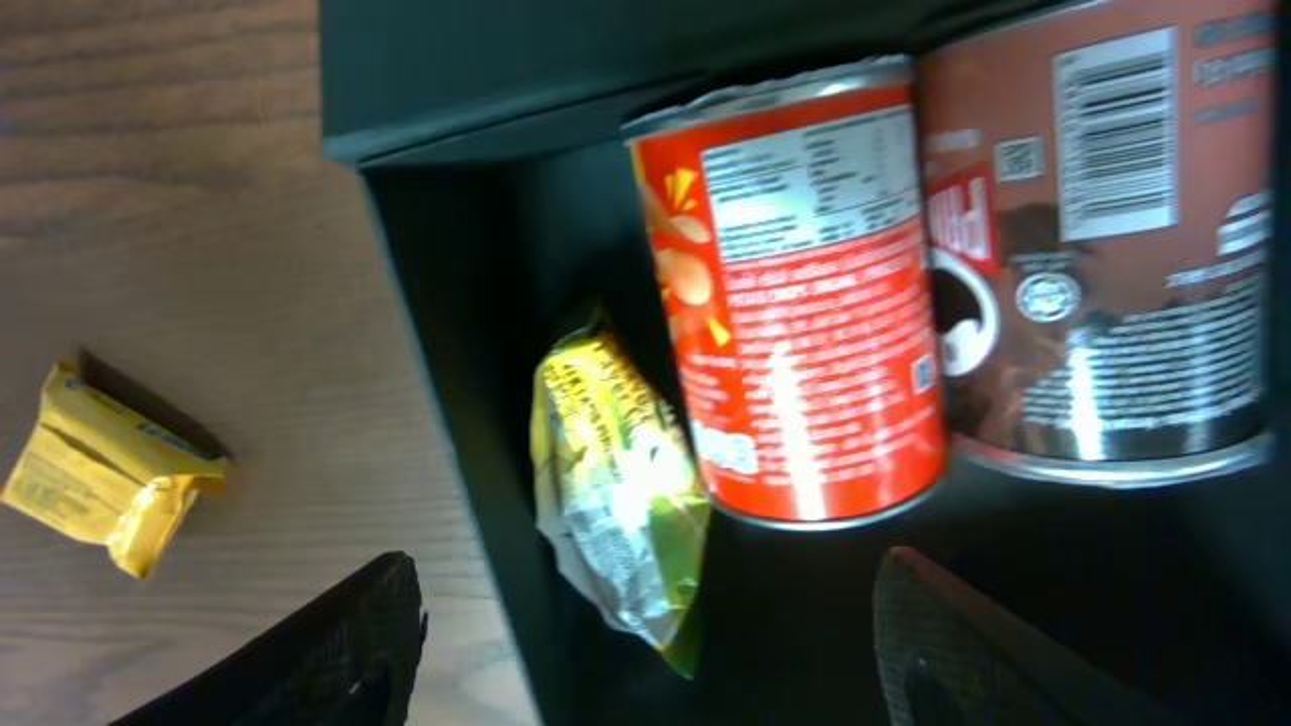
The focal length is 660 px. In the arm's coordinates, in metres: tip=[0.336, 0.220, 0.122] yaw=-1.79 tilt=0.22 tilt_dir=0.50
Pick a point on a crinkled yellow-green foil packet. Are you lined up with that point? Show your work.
Crinkled yellow-green foil packet: pixel (620, 495)
Where the gripper would land: (684, 415)
Error right in the image ≈ -0.019 m
Error up in the image ≈ -0.029 m
Image right, in the arm's axes = (cos(yaw), sin(yaw)) = (cos(-1.79), sin(-1.79)) = (-0.217, -0.976)
Image up, in the arm's axes = (-sin(yaw), cos(yaw)) = (0.976, -0.217)
Move = error right × image right + error up × image up = -0.019 × (-0.217, -0.976) + (-0.029) × (0.976, -0.217) = (-0.024, 0.025) m
Goal = tip + move = (0.336, 0.220) + (-0.024, 0.025) = (0.312, 0.245) m
Distance to move = √((-0.024)² + 0.025²) = 0.035 m
Lined up (within 0.02 m)? 0.035 ≥ 0.02, so no
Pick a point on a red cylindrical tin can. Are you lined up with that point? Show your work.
Red cylindrical tin can: pixel (809, 293)
Where the gripper would land: (684, 415)
Error right in the image ≈ 0.027 m
Error up in the image ≈ 0.036 m
Image right, in the arm's axes = (cos(yaw), sin(yaw)) = (cos(-1.79), sin(-1.79)) = (-0.217, -0.976)
Image up, in the arm's axes = (-sin(yaw), cos(yaw)) = (0.976, -0.217)
Move = error right × image right + error up × image up = 0.027 × (-0.217, -0.976) + 0.036 × (0.976, -0.217) = (0.029, -0.034) m
Goal = tip + move = (0.336, 0.220) + (0.029, -0.034) = (0.365, 0.186) m
Distance to move = √(0.029² + (-0.034)²) = 0.045 m
Lined up (within 0.02 m)? 0.045 ≥ 0.02, so no
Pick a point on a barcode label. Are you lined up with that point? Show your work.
Barcode label: pixel (1100, 222)
Where the gripper would land: (684, 415)
Error right in the image ≈ 0.083 m
Error up in the image ≈ 0.051 m
Image right, in the arm's axes = (cos(yaw), sin(yaw)) = (cos(-1.79), sin(-1.79)) = (-0.217, -0.976)
Image up, in the arm's axes = (-sin(yaw), cos(yaw)) = (0.976, -0.217)
Move = error right × image right + error up × image up = 0.083 × (-0.217, -0.976) + 0.051 × (0.976, -0.217) = (0.032, -0.092) m
Goal = tip + move = (0.336, 0.220) + (0.032, -0.092) = (0.368, 0.128) m
Distance to move = √(0.032² + (-0.092)²) = 0.097 m
Lined up (within 0.02 m)? 0.097 ≥ 0.02, so no
